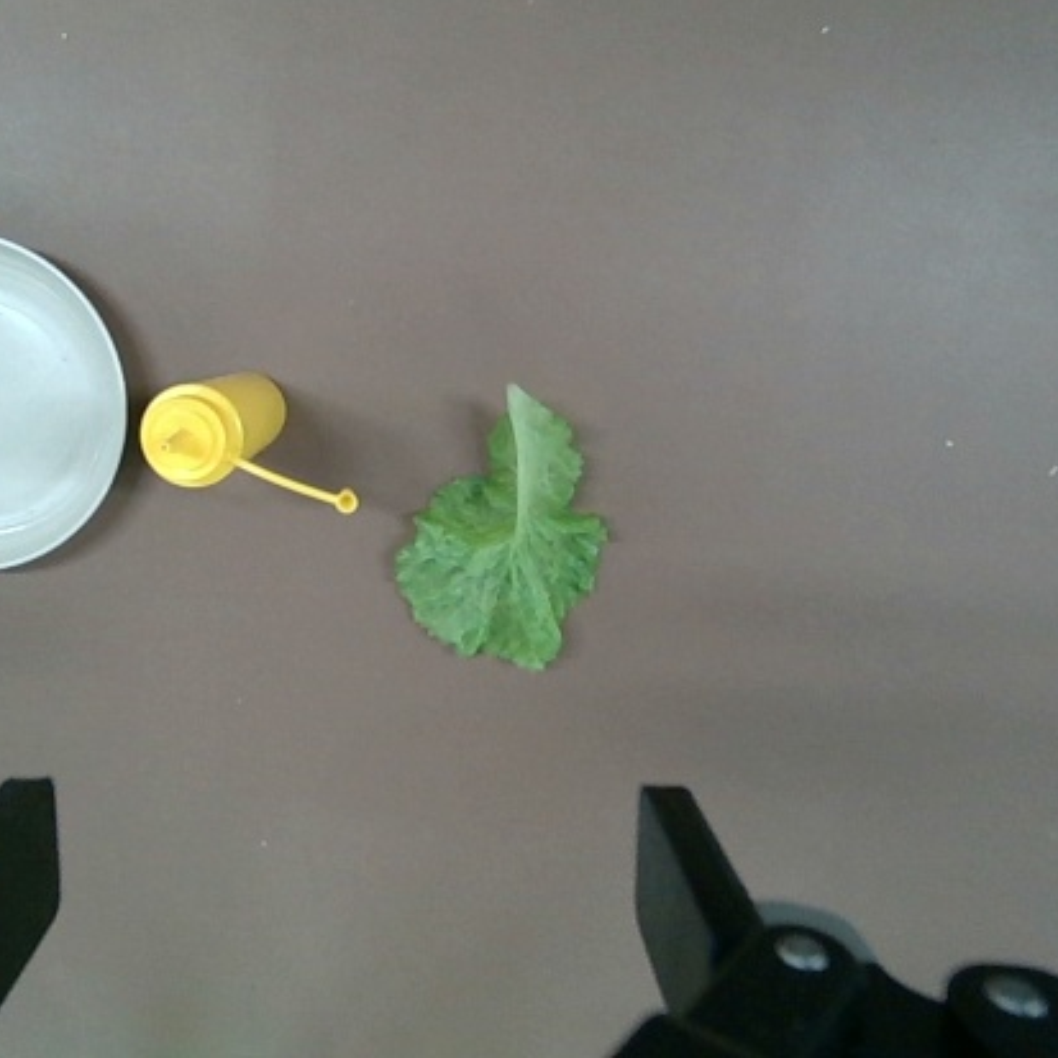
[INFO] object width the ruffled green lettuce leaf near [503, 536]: 108 millimeters.
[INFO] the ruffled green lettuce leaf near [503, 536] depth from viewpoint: 578 millimeters.
